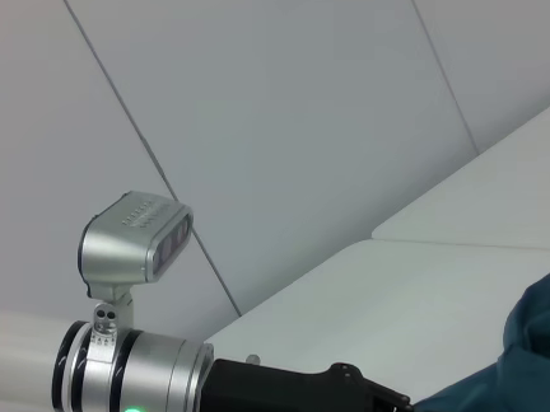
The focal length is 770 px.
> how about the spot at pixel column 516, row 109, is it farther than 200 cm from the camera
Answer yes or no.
No.
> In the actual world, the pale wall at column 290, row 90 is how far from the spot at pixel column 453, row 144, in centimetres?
24.2 cm.
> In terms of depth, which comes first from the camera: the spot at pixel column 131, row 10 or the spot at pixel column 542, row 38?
The spot at pixel column 131, row 10.
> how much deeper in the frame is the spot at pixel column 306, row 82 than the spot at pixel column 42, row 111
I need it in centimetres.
12.5 cm.
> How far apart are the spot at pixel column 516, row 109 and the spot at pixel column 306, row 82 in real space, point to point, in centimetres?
31.0 cm.
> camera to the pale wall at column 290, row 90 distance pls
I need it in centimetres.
92.0 cm.
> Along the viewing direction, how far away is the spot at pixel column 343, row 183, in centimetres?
95.9 cm.
